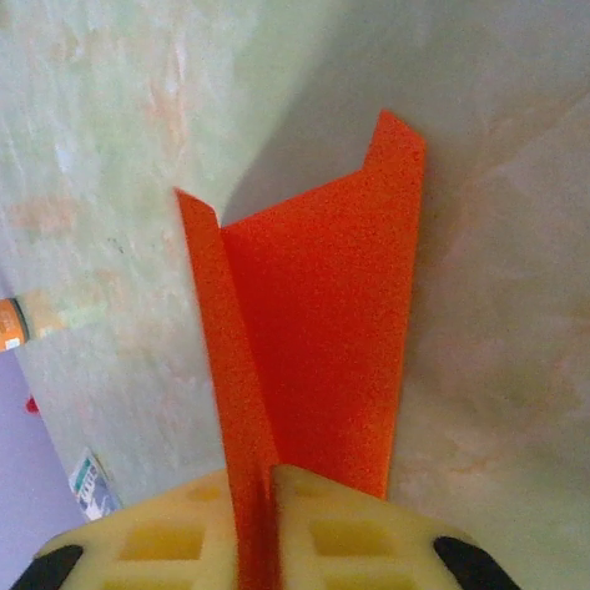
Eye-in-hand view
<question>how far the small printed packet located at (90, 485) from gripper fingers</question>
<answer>Approx. 407 millimeters</answer>
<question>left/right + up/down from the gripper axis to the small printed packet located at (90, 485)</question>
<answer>Left: 148 millimeters, then down: 272 millimeters</answer>
